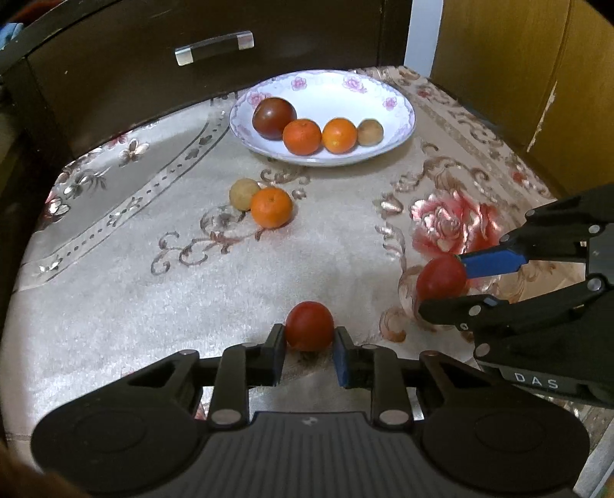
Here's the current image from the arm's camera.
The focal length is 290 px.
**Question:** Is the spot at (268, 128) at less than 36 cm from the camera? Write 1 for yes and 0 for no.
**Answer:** 1

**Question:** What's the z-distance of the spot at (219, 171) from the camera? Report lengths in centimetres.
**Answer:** Approximately 24.6 cm

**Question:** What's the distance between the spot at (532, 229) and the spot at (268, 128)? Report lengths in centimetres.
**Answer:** Approximately 22.3 cm

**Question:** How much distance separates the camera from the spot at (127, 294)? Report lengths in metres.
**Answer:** Approximately 0.182 m

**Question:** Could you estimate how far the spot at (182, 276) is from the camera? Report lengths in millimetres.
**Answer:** Approximately 191 mm

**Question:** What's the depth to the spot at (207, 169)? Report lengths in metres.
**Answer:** Approximately 0.248 m

